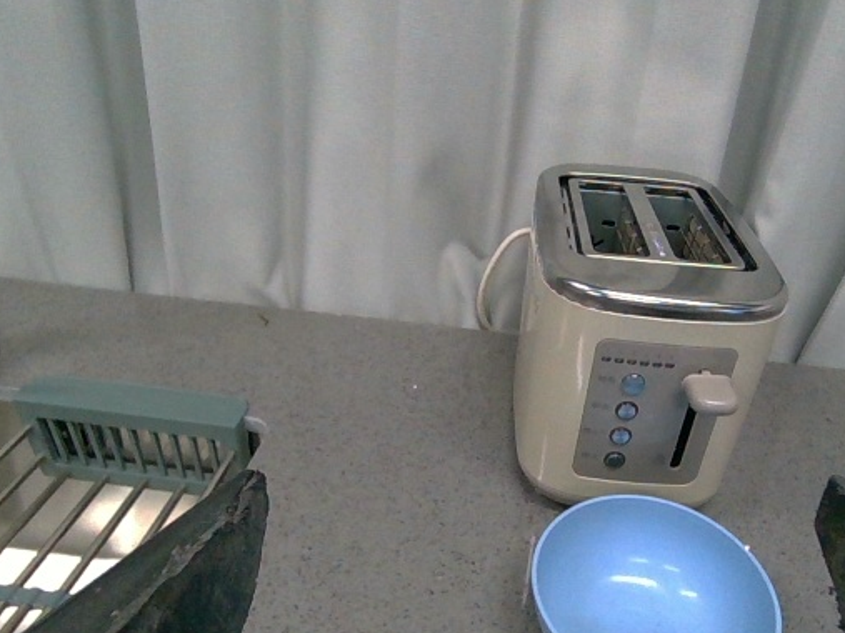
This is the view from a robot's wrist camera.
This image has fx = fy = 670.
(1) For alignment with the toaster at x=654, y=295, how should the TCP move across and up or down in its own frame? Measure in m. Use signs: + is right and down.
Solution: (+0.092, +0.084)
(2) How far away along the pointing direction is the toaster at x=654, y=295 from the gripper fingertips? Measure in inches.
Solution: 10.6
